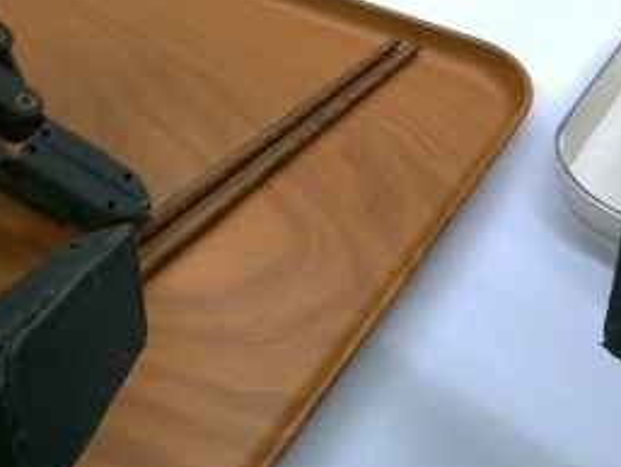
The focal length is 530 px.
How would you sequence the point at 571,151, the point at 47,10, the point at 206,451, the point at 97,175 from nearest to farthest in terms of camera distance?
the point at 206,451 < the point at 97,175 < the point at 571,151 < the point at 47,10

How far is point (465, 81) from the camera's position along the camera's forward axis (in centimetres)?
22.0

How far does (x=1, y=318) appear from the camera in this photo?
0.219 feet

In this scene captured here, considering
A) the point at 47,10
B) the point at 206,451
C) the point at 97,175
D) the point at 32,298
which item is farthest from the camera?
the point at 47,10

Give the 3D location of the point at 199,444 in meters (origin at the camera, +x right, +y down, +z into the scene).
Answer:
(-0.029, 0.055, 0.142)

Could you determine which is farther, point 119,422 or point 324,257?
point 324,257

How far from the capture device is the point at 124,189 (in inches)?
6.62

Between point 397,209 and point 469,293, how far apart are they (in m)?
0.038

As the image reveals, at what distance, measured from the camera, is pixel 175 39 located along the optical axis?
25.6 centimetres

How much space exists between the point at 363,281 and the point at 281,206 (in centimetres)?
4.2

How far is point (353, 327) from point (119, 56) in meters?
0.179

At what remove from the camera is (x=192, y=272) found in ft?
0.571

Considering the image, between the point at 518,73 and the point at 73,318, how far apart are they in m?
0.191

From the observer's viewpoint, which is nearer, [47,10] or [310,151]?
[310,151]

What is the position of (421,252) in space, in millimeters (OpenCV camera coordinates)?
(34, 6, 158)

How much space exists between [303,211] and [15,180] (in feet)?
0.293

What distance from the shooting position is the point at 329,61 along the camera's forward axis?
0.235 m

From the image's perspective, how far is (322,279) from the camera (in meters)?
0.168

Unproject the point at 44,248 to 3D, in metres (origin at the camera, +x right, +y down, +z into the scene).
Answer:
(-0.092, 0.005, 0.185)

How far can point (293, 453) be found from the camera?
141 mm

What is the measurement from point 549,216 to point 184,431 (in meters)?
0.135

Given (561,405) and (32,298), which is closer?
(32,298)

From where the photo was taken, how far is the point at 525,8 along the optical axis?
25.3 cm
